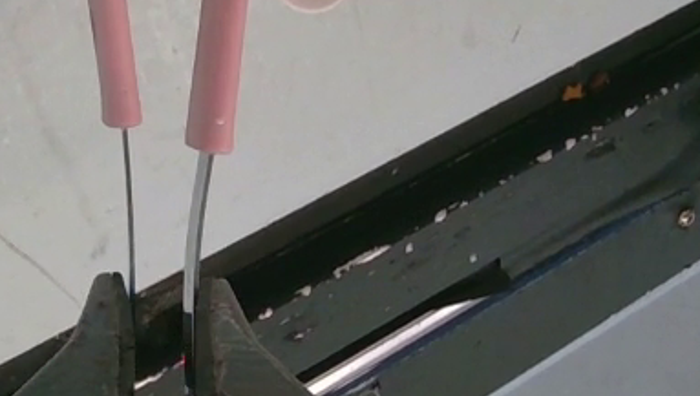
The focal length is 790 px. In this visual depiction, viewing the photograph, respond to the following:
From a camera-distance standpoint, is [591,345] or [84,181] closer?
[84,181]

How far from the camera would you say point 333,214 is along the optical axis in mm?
294

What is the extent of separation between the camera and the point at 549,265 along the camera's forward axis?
376 millimetres

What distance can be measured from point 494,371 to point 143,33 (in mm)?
250

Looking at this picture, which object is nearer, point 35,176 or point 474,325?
point 35,176

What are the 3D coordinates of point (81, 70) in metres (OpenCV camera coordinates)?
(-0.074, -0.036, 0.208)

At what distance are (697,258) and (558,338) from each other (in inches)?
3.63

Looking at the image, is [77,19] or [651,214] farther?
[651,214]

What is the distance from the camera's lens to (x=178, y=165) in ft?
0.792

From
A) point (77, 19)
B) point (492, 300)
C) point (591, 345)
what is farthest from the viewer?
point (591, 345)

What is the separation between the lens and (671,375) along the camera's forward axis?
50.4 centimetres

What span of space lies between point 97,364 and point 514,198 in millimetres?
268

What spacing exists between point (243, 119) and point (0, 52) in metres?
0.081

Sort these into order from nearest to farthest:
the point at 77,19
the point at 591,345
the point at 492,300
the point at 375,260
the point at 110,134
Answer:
1. the point at 77,19
2. the point at 110,134
3. the point at 375,260
4. the point at 492,300
5. the point at 591,345

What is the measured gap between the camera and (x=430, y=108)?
0.295 metres

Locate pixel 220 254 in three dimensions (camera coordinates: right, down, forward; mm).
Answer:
(-46, 20, 269)

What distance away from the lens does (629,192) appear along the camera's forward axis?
1.273 ft

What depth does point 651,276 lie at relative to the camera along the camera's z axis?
16.94 inches

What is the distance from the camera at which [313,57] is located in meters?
0.254

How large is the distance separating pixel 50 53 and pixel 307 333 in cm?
15.5

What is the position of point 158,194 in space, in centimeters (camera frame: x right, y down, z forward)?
(-6.1, -0.1, 24.2)

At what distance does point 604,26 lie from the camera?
0.329m

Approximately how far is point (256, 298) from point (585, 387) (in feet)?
0.783
